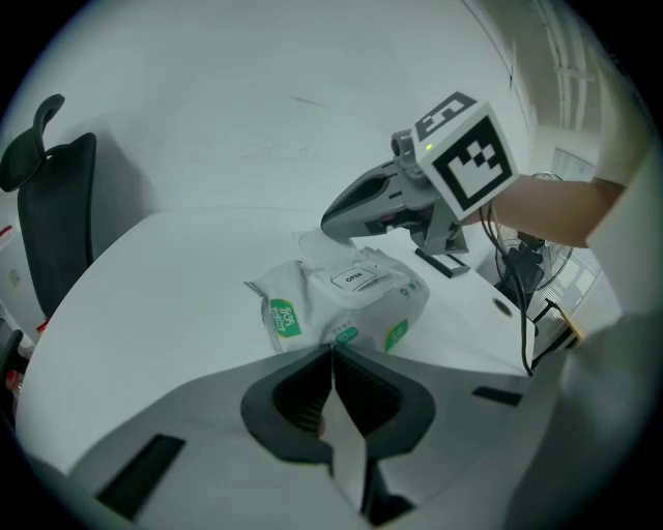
Question: Distance of pixel (316, 206) from the lens?
Answer: 47.3 centimetres.

Question: Distance of the wet wipes pack at (311, 306) from the lens?
Answer: 12.8 centimetres.

Question: Distance of pixel (215, 225) from the lens?
Answer: 27.6 centimetres.

Question: Distance of pixel (250, 335) from the lens?
Answer: 11.6 centimetres.

